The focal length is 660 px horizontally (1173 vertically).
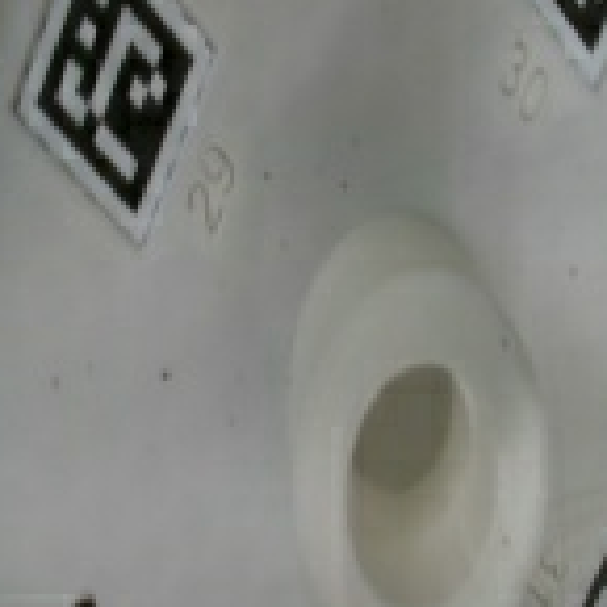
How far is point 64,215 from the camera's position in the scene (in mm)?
122

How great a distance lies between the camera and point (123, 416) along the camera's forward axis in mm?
128

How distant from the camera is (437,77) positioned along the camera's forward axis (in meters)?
0.122

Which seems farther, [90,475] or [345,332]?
[90,475]

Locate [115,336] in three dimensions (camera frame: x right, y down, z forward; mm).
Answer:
(-35, 4, 126)

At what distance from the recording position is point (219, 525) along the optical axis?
0.132 metres

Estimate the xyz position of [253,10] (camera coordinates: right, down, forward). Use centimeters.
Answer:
(-0.9, -2.9, 11.9)

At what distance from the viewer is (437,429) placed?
0.425 ft

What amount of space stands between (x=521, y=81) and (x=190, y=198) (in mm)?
63

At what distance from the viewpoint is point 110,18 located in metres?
0.118

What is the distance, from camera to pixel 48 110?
120mm

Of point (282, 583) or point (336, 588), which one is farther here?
point (282, 583)

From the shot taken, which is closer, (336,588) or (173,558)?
(336,588)

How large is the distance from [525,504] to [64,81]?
0.089 m

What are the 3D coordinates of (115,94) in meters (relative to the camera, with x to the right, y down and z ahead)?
(-0.033, -0.021, 0.120)

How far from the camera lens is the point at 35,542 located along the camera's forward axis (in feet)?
0.430

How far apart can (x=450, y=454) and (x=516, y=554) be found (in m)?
0.020

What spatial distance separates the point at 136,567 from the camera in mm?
132

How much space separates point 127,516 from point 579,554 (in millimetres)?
93

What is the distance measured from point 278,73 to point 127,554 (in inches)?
2.38
